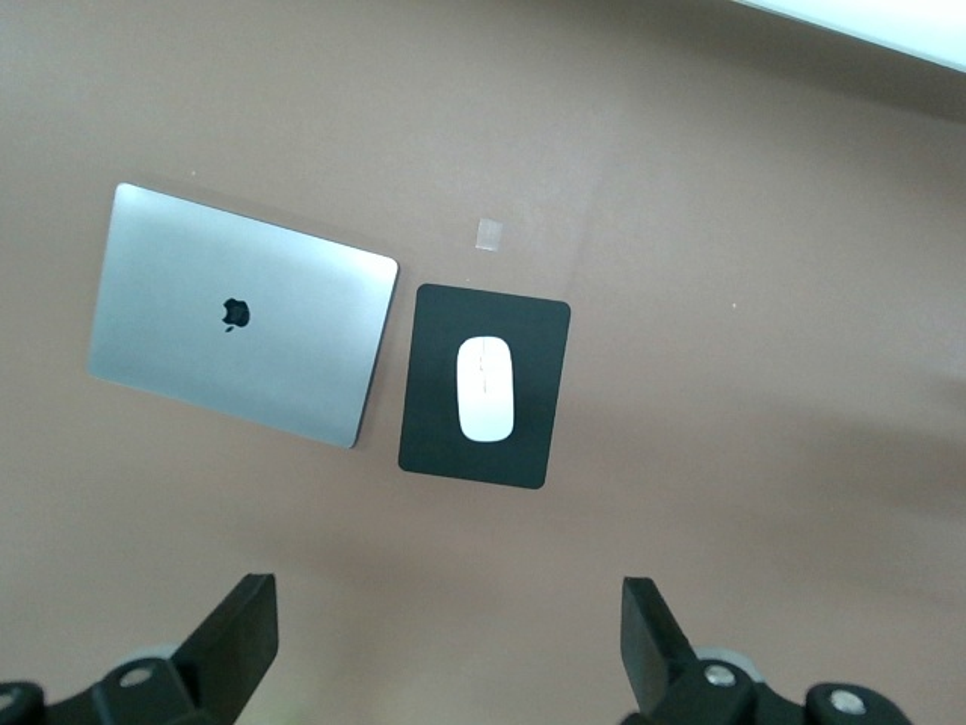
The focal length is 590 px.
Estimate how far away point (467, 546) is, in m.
0.660
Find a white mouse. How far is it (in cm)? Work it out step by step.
Location: (485, 363)
Edge pixels: (482, 337), (487, 441)
Size in the image = sqrt((487 - 482)^2 + (441 - 337)^2) = 104 px
True size: about 11.1 cm
Depth = focal length * true size / size in the image = 590 * 11.1 / 104 = 63.0 cm
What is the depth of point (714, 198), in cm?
59.3
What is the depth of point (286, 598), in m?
0.677
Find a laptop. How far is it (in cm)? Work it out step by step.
Location: (230, 313)
Edge pixels: (101, 278), (375, 355)
Size in the image = sqrt((375 - 101)^2 + (355 - 278)^2) = 285 px
True size: about 30.2 cm
Depth = focal length * true size / size in the image = 590 * 30.2 / 285 = 62.5 cm
